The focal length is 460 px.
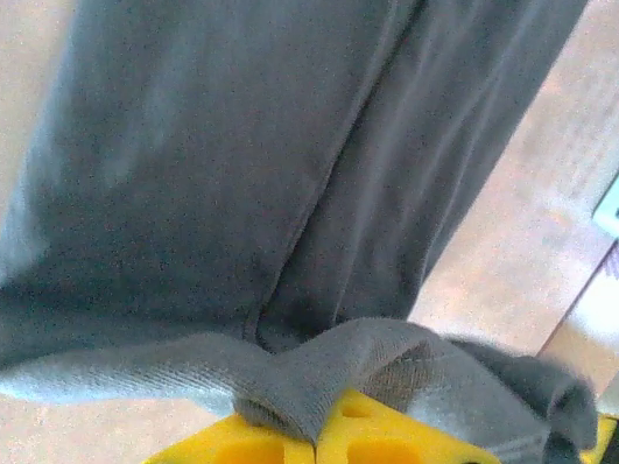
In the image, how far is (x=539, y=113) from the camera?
0.31m

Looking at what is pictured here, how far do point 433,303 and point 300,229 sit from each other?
0.17 meters

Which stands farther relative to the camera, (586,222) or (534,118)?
(586,222)

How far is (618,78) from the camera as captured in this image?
35.9cm

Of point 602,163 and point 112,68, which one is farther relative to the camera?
point 602,163

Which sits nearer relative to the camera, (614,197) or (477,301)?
(477,301)

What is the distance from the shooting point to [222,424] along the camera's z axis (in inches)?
2.92

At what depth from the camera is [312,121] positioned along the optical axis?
0.19 metres

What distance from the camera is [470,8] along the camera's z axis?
221 mm

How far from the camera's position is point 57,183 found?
5.67 inches

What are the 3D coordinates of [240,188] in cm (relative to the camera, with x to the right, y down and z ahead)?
(-2.8, -1.7, 18.5)

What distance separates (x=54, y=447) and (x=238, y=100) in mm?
170

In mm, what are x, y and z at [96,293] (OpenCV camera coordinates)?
(-79, 23, 169)

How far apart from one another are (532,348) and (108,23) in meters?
0.59

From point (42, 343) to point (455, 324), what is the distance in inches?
12.80

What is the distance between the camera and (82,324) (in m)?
0.17

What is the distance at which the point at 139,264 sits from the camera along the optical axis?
0.18 m
